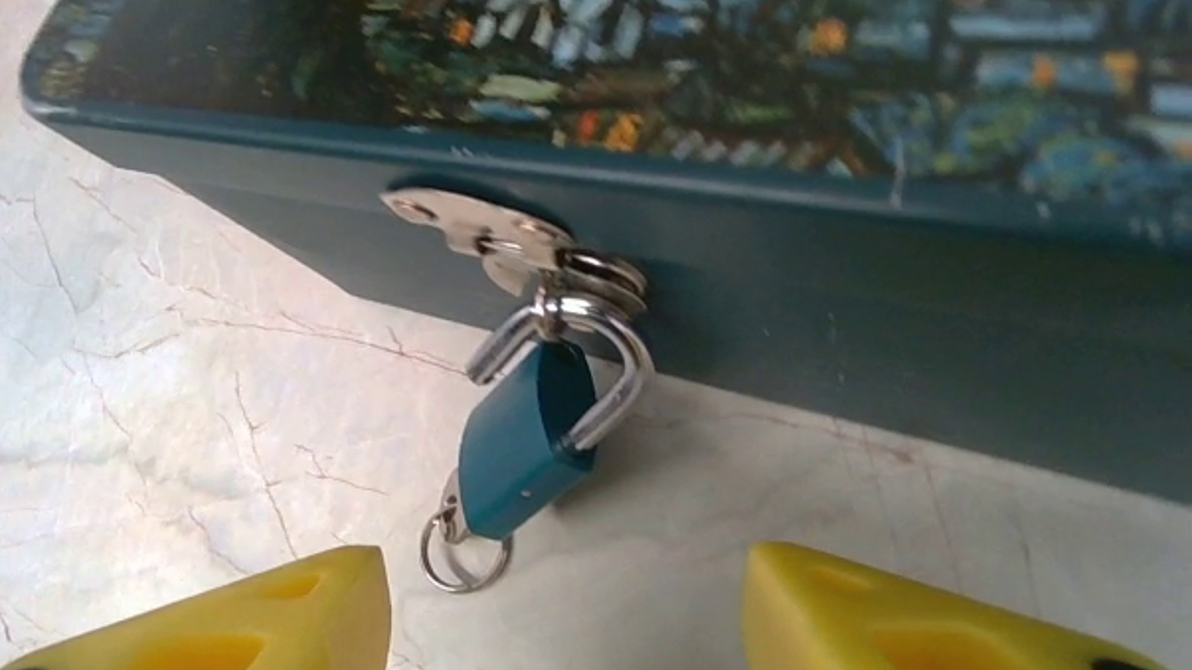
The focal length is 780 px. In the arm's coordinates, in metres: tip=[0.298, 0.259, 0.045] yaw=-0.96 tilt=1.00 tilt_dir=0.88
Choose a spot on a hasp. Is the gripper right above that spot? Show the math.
Hasp: pixel (491, 226)
Where the gripper would land: (647, 609)
Gap right in the image ≈ 0.004 m
Gap up in the image ≈ 0.034 m
Image right, in the arm's axes = (cos(yaw), sin(yaw)) = (cos(-0.96), sin(-0.96)) = (0.574, -0.819)
Image up, in the arm's axes = (-sin(yaw), cos(yaw)) = (0.819, 0.574)
Move = gap right × image right + gap up × image up = 0.004 × (0.574, -0.819) + 0.034 × (0.819, 0.574) = (0.030, 0.016) m
Goal = tip + move = (0.298, 0.259) + (0.030, 0.016) = (0.328, 0.275) m
Distance to move = √(0.030² + 0.016²) = 0.034 m
Lined up (within 0.02 m)? 0.034 ≥ 0.02, so no
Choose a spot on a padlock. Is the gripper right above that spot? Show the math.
Padlock: pixel (526, 451)
Where the gripper would land: (647, 609)
Gap right in the image ≈ -0.008 m
Gap up in the image ≈ 0.019 m
Image right, in the arm's axes = (cos(yaw), sin(yaw)) = (cos(-0.96), sin(-0.96)) = (0.574, -0.819)
Image up, in the arm's axes = (-sin(yaw), cos(yaw)) = (0.819, 0.574)
Move = gap right × image right + gap up × image up = -0.008 × (0.574, -0.819) + 0.019 × (0.819, 0.574) = (0.011, 0.017) m
Goal = tip + move = (0.298, 0.259) + (0.011, 0.017) = (0.309, 0.276) m
Distance to move = √(0.011² + 0.017²) = 0.02025 m
Lined up (within 0.02 m)? 0.02025 ≥ 0.02, so no
